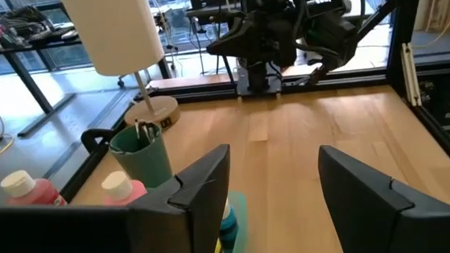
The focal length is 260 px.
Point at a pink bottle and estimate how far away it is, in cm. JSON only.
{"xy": [31, 192], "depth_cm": 33.4}
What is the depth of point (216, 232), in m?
0.09
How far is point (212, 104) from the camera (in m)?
0.73
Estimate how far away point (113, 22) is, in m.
0.51
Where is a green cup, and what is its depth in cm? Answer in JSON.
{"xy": [140, 155], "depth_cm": 40.7}
